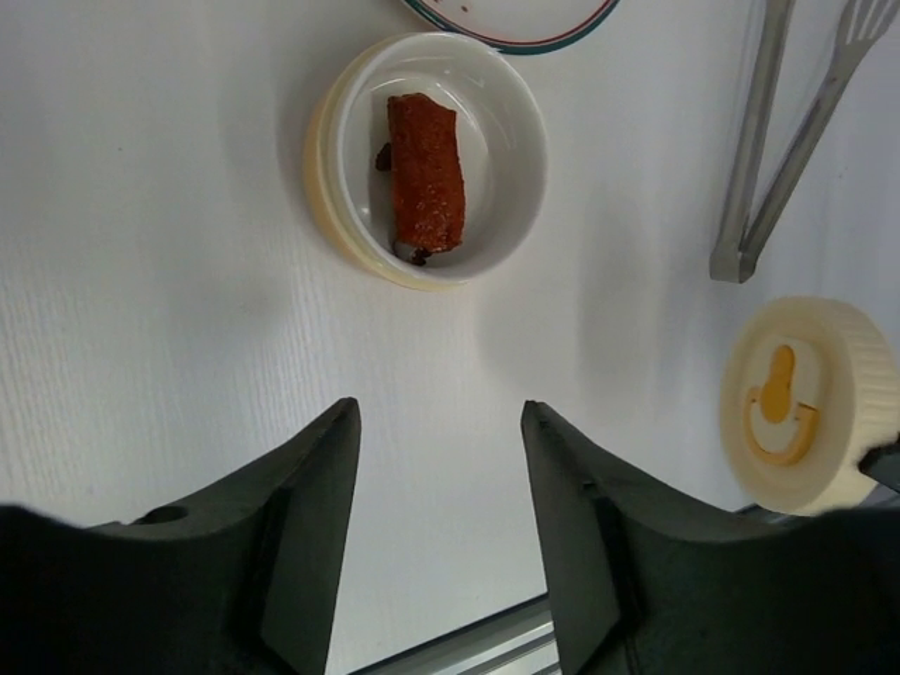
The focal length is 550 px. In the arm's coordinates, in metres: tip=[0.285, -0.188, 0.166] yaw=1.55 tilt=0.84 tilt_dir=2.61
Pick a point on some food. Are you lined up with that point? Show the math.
Food: pixel (419, 155)
Spot straight below the gripper: (305, 336)
Error right in the image ≈ 0.044 m
Error up in the image ≈ 0.087 m
Image right, in the arm's axes = (cos(yaw), sin(yaw)) = (cos(1.55), sin(1.55)) = (0.021, 1.000)
Image up, in the arm's axes = (-sin(yaw), cos(yaw)) = (-1.000, 0.021)
Move = error right × image right + error up × image up = 0.044 × (0.021, 1.000) + 0.087 × (-1.000, 0.021) = (-0.086, 0.046) m
New position = tip + move = (0.285, -0.188) + (-0.086, 0.046) = (0.199, -0.142) m
Distance to move = √((-0.086)² + 0.046²) = 0.098 m
Lined up (within 0.02 m)? 0.098 ≥ 0.02, so no
